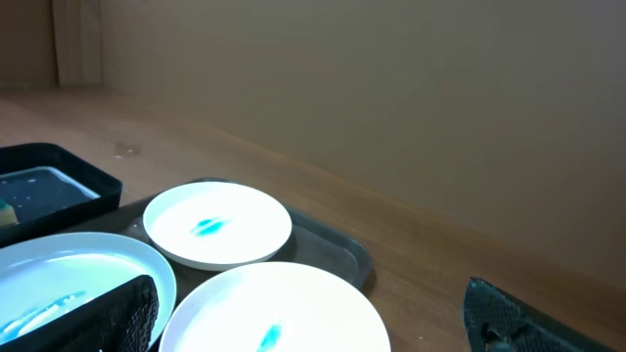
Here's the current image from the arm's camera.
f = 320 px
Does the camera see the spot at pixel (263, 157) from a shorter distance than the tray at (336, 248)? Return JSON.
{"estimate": false}
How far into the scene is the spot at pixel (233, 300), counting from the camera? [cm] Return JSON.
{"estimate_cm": 31.4}
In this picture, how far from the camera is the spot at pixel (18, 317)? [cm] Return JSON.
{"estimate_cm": 25.9}
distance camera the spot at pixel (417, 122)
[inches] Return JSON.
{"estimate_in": 22.4}
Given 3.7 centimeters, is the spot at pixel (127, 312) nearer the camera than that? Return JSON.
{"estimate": false}
